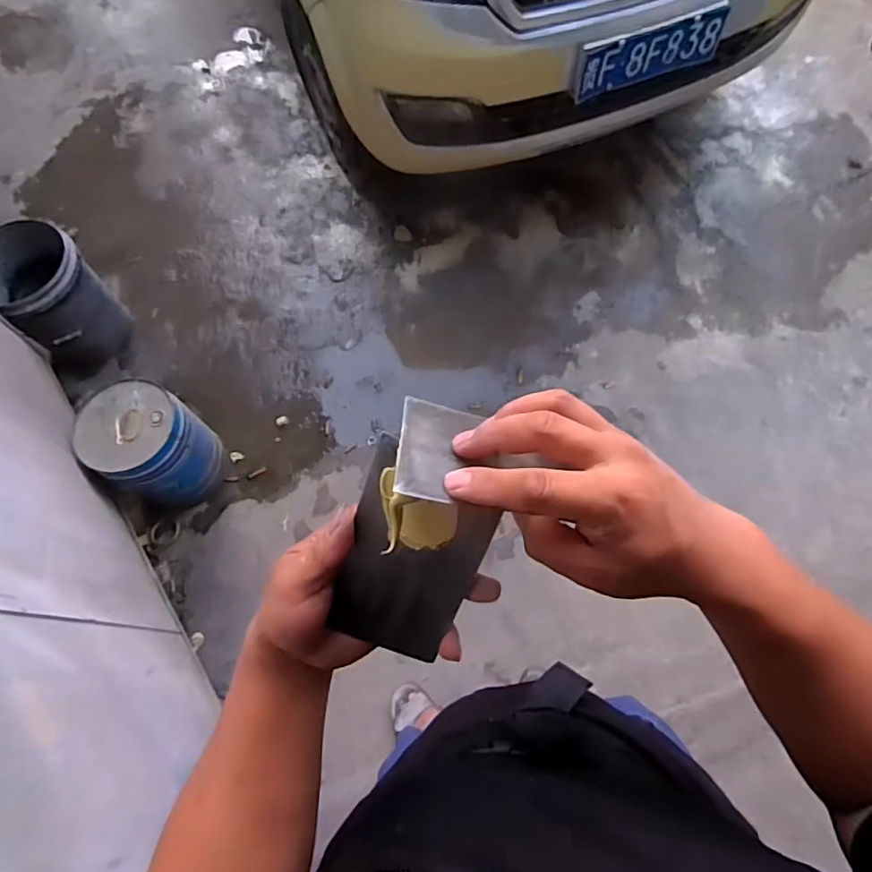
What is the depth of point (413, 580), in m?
0.307
